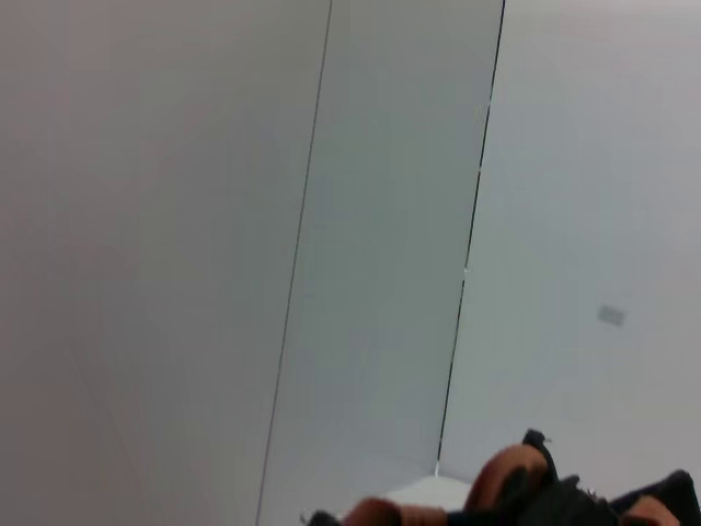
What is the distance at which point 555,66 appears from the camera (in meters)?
0.877

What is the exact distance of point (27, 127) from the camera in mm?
369

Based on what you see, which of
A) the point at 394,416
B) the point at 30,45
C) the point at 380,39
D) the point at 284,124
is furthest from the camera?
the point at 394,416

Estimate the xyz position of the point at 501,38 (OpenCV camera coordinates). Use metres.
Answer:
(0.215, -0.310, 0.919)

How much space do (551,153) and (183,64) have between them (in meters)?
0.574

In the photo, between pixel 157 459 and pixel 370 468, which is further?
pixel 370 468

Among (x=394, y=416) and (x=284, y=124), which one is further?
(x=394, y=416)

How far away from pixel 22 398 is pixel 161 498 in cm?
15.1

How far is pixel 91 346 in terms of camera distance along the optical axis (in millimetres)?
423

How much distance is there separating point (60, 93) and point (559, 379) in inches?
27.96

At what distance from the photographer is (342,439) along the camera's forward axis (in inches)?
27.94

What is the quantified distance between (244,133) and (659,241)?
1.855ft

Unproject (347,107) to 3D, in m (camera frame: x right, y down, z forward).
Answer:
(0.004, -0.150, 0.632)

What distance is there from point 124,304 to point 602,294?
0.633 metres

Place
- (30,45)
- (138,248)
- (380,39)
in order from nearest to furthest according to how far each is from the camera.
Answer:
(30,45), (138,248), (380,39)

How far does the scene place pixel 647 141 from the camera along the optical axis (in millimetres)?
831

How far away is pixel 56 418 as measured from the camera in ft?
1.341

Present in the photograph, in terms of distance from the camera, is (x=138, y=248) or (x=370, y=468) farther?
(x=370, y=468)

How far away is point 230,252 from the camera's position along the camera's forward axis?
0.519 metres

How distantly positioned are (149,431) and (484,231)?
58.9 centimetres

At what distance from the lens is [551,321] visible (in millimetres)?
887

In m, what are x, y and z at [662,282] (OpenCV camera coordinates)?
(0.392, 0.020, 0.829)

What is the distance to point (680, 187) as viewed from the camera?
81.6 centimetres
